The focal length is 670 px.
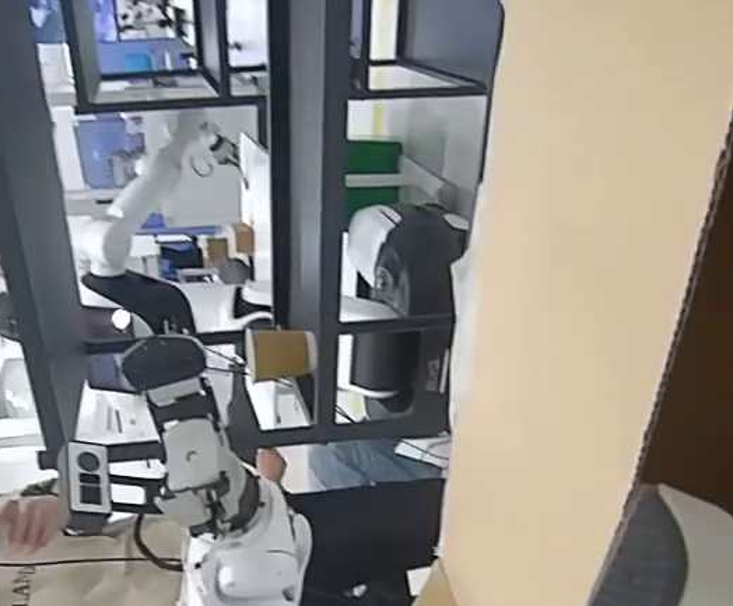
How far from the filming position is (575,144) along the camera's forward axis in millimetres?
205

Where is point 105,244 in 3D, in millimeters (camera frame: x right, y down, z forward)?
(-647, -129, 1680)

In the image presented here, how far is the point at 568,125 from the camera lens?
0.207 metres

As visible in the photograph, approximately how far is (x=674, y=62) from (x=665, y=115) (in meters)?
0.011

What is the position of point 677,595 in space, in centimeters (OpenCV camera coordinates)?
(3.8, 3.5, 7.8)

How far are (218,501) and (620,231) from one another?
0.358 metres

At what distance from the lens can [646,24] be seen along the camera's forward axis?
17.6 centimetres

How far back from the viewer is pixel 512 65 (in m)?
0.237

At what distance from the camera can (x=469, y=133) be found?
2.052 metres

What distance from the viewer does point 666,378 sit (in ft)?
0.558

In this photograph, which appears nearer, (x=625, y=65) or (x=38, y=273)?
(x=625, y=65)

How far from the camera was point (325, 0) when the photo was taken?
2.339ft

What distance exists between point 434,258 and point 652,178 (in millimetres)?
1543

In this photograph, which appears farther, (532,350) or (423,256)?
(423,256)

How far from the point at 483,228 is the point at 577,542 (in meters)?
0.117

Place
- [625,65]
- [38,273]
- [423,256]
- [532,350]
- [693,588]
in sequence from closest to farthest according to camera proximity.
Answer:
[693,588], [625,65], [532,350], [38,273], [423,256]

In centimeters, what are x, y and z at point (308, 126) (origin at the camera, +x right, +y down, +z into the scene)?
(-7.0, -18.9, 82.7)

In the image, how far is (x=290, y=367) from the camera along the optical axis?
893mm

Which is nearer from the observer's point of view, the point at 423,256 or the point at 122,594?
the point at 122,594

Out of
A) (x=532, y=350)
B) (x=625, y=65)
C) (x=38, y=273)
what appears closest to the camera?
(x=625, y=65)

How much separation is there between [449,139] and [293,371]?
4.696 feet

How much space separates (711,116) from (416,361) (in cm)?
156.4

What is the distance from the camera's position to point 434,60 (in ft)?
6.626
